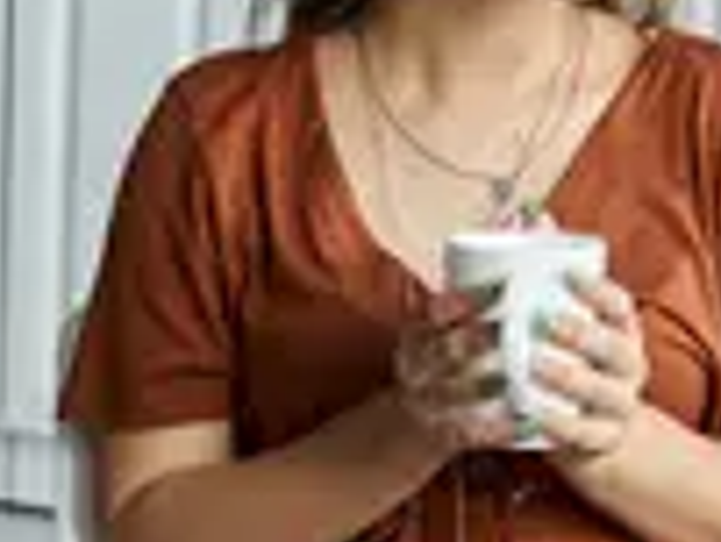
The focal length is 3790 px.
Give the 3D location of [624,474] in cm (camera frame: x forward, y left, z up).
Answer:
(166, -11, -9)

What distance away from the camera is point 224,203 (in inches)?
68.5

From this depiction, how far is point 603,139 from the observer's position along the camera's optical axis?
5.74 ft

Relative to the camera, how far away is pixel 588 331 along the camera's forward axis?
1.53 metres

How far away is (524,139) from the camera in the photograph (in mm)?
1750

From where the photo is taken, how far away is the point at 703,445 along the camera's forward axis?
1.69 m

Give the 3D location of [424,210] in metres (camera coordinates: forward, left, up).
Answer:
(1.74, -0.03, 0.03)

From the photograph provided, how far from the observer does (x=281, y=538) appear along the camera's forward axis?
1696mm

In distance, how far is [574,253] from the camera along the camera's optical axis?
150cm

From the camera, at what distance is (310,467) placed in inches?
66.0

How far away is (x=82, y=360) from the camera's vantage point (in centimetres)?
178

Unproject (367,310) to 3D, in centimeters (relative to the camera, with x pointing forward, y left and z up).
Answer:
(173, 0, -2)
